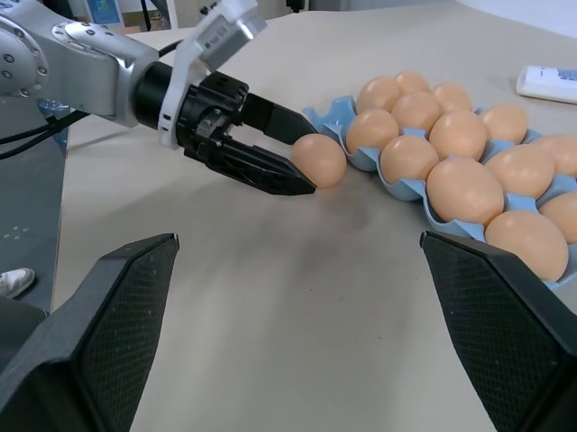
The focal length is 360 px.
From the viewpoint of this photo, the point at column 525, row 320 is 6.3 cm away.
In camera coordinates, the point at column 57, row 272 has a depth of 23.1 cm.
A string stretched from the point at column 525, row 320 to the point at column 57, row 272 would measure 25.5 cm.
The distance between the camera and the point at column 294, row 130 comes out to 31.8 cm.
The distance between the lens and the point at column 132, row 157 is 33.3 cm.
